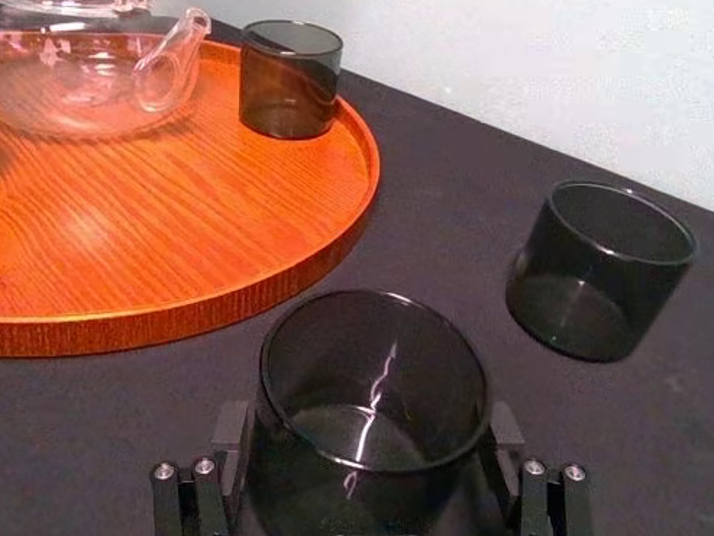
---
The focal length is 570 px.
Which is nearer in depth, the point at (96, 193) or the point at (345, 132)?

The point at (96, 193).

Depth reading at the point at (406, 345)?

Around 0.189 metres.

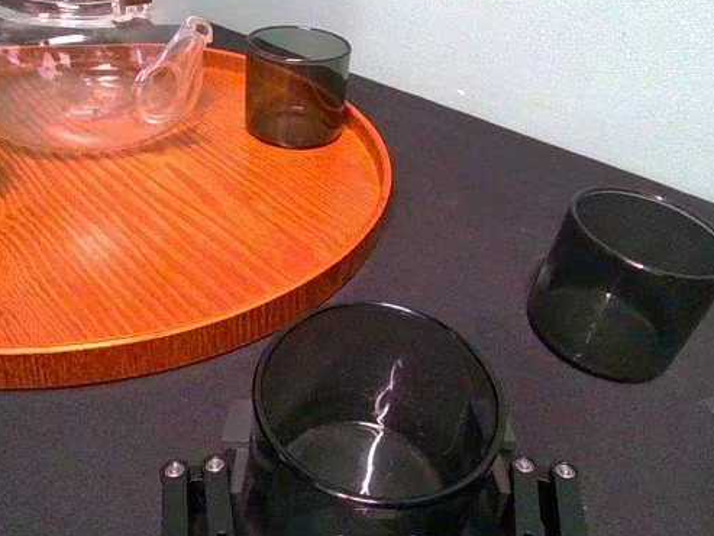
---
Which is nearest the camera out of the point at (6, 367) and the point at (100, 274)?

The point at (6, 367).

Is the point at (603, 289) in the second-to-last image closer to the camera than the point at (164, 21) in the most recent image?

Yes.

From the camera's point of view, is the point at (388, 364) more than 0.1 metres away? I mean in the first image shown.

Yes.

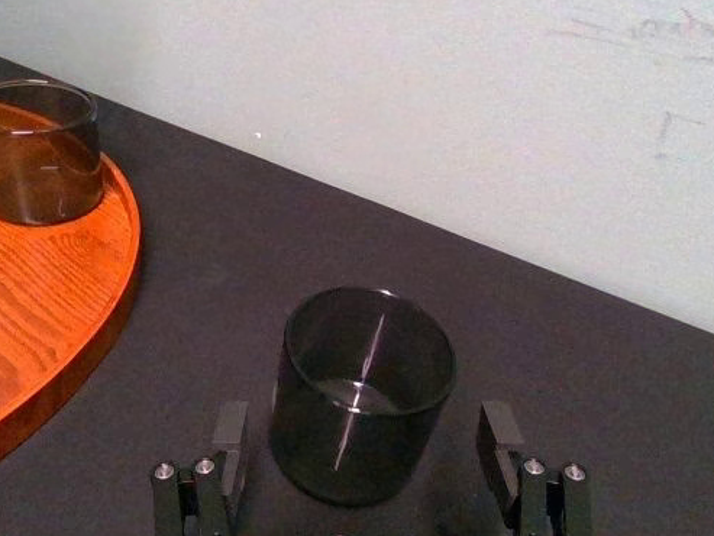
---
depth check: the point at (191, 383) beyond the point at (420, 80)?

No.

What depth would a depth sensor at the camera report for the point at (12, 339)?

Around 0.251 metres.

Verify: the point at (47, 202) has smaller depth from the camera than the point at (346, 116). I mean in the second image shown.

Yes.

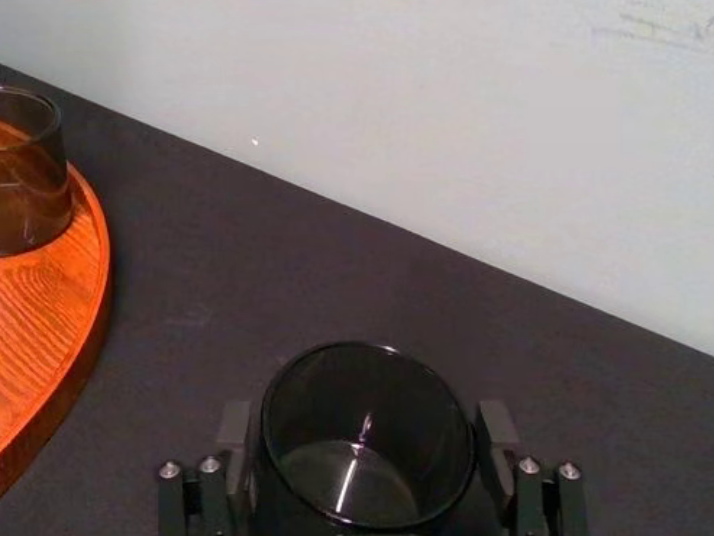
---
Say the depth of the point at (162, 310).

Around 0.273 metres.

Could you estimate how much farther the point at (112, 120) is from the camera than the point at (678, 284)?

Around 0.093 metres.

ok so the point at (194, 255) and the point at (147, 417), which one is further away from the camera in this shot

The point at (194, 255).

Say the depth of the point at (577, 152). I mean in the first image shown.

Around 0.450 metres.

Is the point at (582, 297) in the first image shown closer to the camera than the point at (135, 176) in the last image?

Yes.

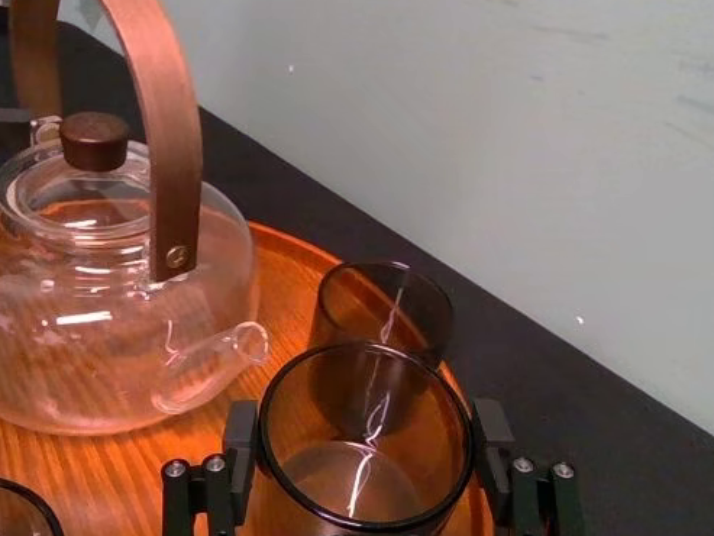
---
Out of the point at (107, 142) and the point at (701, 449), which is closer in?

The point at (107, 142).

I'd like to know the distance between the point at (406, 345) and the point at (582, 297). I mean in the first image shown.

Around 0.099 metres.

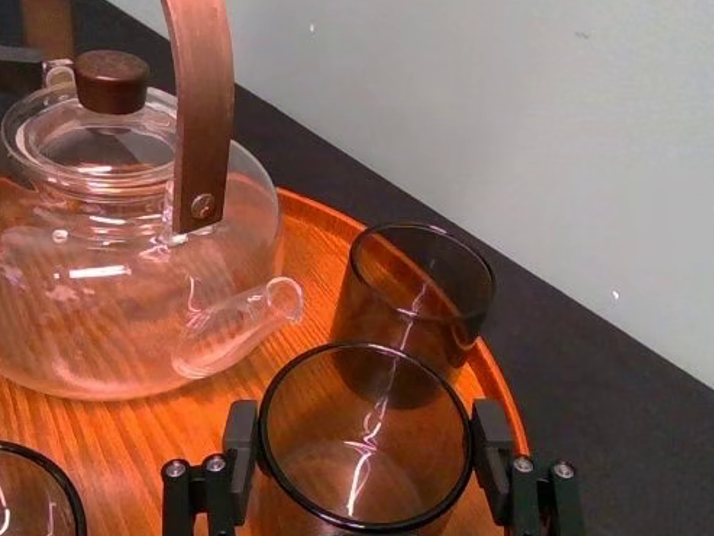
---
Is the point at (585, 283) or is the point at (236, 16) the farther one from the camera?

The point at (236, 16).

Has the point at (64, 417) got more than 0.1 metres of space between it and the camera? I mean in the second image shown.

Yes.

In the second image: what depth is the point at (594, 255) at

Around 0.225 metres.

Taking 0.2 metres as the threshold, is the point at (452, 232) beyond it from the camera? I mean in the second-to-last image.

Yes.

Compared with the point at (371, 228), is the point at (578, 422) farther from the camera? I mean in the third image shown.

No.

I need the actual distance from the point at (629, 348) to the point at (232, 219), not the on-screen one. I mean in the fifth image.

Around 0.256 metres.

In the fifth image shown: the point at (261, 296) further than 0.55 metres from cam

No.

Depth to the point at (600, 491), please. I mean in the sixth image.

Around 0.257 metres.

